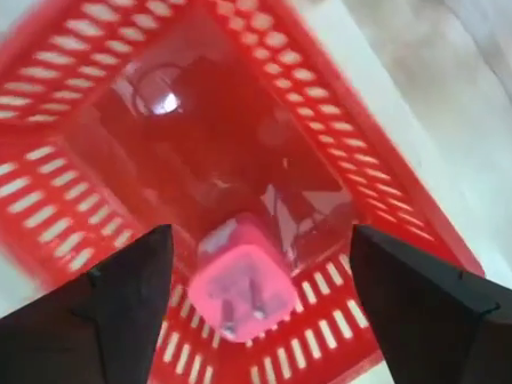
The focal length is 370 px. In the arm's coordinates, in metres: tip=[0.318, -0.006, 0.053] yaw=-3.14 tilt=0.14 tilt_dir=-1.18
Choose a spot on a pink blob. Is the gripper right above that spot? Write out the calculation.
Pink blob: pixel (244, 286)
Where the gripper would land: (264, 190)
Offset right in the picture ≈ -0.008 m
Offset up in the picture ≈ -0.028 m
Picture right, in the arm's axes = (cos(yaw), sin(yaw)) = (cos(-3.14), sin(-3.14)) = (-1.000, -0.002)
Picture up, in the arm's axes = (-sin(yaw), cos(yaw)) = (0.002, -1.000)
Move = offset right × picture right + offset up × picture up = -0.008 × (-1.000, -0.002) + (-0.028) × (0.002, -1.000) = (0.008, 0.028) m
Target = tip + move = (0.318, -0.006) + (0.008, 0.028) = (0.326, 0.022) m
Length of the move = √(0.008² + 0.028²) = 0.029 m
Lined up (within 0.02 m)? 0.029 ≥ 0.02, so no
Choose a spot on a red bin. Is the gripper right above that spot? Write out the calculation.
Red bin: pixel (6, 177)
Where the gripper would land: (264, 190)
Offset right in the picture ≈ -0.092 m
Offset up in the picture ≈ 0.014 m
Picture right, in the arm's axes = (cos(yaw), sin(yaw)) = (cos(-3.14), sin(-3.14)) = (-1.000, -0.002)
Picture up, in the arm's axes = (-sin(yaw), cos(yaw)) = (0.002, -1.000)
Move = offset right × picture right + offset up × picture up = -0.092 × (-1.000, -0.002) + 0.014 × (0.002, -1.000) = (0.092, -0.014) m
Target = tip + move = (0.318, -0.006) + (0.092, -0.014) = (0.410, -0.020) m
Length of the move = √(0.092² + (-0.014)²) = 0.093 m
Lined up (within 0.02 m)? 0.093 ≥ 0.02, so no
